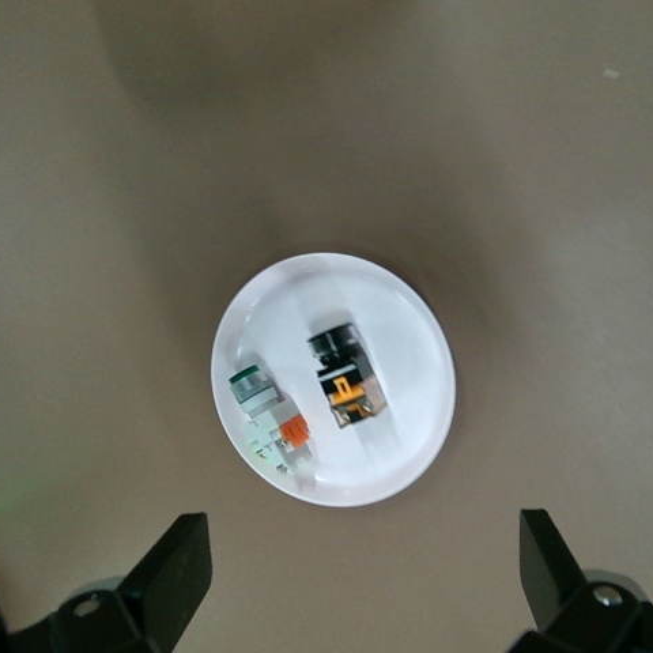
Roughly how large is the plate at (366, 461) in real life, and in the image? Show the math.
Real span ~ 18.5 cm
Edge pixels: (333, 253), (333, 505)
Apparent span = 505 - 253 = 252 px
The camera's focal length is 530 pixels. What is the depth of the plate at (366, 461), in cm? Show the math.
Distance from the camera = focal length * real span / apparent span = 530 * 18.5 / 252 = 38.9 cm
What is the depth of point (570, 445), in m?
0.360
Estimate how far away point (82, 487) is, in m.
0.459
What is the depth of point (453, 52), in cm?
35.1
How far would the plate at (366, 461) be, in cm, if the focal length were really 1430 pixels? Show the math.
Distance from the camera = focal length * real span / apparent span = 1430 * 18.5 / 252 = 105.0 cm
